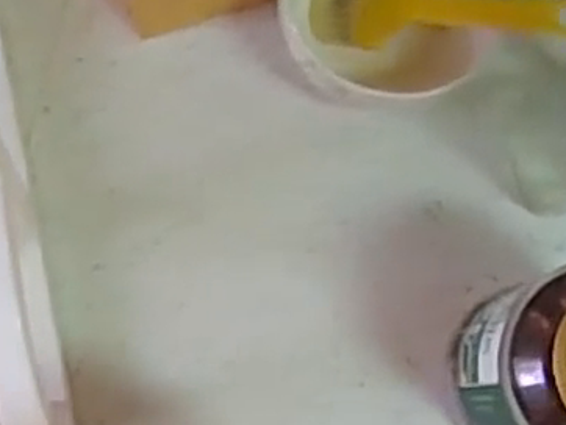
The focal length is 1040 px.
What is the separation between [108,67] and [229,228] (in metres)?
0.10

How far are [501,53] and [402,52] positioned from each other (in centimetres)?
4.7

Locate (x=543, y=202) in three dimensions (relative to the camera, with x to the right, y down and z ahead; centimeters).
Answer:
(12.8, -0.4, 52.0)

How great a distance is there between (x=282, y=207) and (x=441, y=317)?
0.310 feet

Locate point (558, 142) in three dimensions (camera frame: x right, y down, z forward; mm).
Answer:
(136, -34, 524)

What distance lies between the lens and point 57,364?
1.450ft

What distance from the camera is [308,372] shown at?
1.623ft

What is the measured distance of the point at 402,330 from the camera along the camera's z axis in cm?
50.4

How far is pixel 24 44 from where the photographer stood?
1.668 ft

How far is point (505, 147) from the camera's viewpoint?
524 mm

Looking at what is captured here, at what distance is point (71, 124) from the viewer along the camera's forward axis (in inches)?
19.87

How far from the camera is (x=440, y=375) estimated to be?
49.9cm

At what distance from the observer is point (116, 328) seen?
1.610 ft

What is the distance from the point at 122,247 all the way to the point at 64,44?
10.5 centimetres

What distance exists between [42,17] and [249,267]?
0.524 ft

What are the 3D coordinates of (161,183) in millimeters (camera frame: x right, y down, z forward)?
(-59, -14, 507)

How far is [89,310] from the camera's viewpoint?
1.606 ft

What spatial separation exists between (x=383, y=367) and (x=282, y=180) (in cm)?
10.3
